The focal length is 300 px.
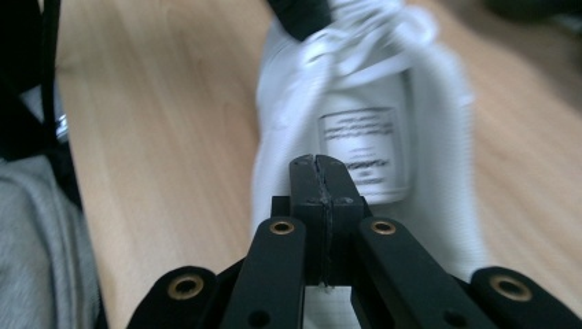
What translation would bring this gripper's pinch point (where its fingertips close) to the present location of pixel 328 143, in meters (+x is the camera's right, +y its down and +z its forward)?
(0.008, -0.016, 0.017)

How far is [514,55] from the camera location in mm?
214

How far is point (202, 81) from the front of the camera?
0.251 meters

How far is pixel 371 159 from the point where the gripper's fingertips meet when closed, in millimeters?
26

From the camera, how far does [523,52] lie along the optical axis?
0.213 m

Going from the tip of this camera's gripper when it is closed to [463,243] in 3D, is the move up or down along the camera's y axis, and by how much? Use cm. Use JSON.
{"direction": "down", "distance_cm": 2.5}

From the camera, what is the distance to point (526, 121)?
0.190 m

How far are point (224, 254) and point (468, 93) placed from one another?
0.196 meters

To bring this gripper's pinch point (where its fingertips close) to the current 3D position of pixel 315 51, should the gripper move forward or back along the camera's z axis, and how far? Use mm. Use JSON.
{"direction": "forward", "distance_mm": 26}

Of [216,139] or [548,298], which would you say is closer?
[548,298]

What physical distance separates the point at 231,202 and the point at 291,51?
103 mm

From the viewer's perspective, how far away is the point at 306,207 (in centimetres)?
7.9

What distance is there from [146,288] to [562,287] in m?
0.228

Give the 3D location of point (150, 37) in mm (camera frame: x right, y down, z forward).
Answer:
(-136, -123, 289)

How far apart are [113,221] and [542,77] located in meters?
0.312

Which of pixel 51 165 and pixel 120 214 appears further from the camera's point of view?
pixel 51 165

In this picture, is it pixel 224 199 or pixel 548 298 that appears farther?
pixel 224 199

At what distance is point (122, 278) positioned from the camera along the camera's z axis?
0.188 meters

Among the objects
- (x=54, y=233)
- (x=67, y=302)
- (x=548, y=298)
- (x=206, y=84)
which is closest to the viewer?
(x=548, y=298)

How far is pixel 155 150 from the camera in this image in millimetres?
228

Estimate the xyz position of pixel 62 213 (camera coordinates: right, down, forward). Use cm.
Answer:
(-16.8, 3.6, 21.8)

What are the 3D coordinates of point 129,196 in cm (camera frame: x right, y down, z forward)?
(-11.5, 2.3, 21.3)

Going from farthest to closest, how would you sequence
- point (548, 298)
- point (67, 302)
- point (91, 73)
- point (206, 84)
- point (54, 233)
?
point (91, 73)
point (206, 84)
point (54, 233)
point (67, 302)
point (548, 298)

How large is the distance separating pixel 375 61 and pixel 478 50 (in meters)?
0.135

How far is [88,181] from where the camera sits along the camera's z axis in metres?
0.226

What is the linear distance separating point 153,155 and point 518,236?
9.53 inches

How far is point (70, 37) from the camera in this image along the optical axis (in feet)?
1.017
